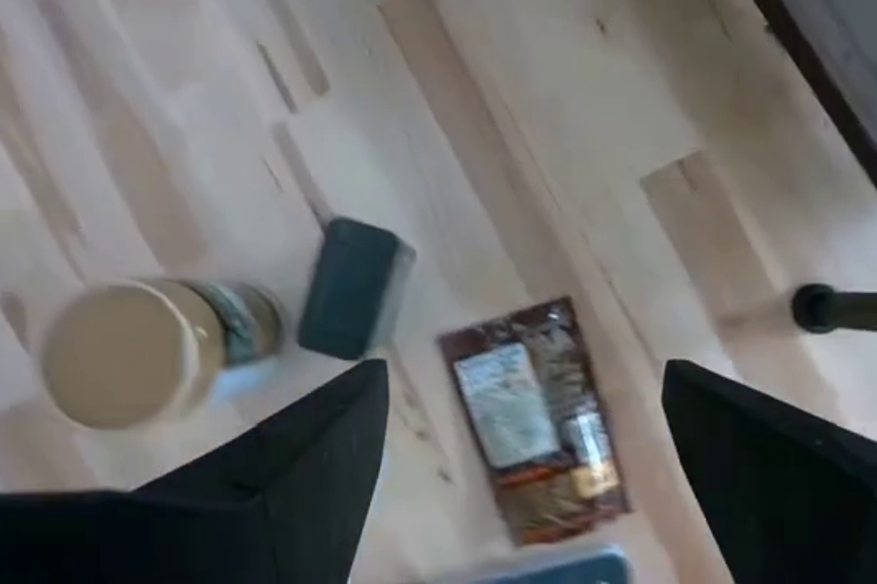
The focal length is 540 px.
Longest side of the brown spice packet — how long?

130 millimeters.

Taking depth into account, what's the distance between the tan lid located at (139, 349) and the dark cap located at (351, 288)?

80 millimeters.

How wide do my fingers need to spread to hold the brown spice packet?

73 millimeters.

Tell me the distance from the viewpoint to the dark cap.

224 millimeters.

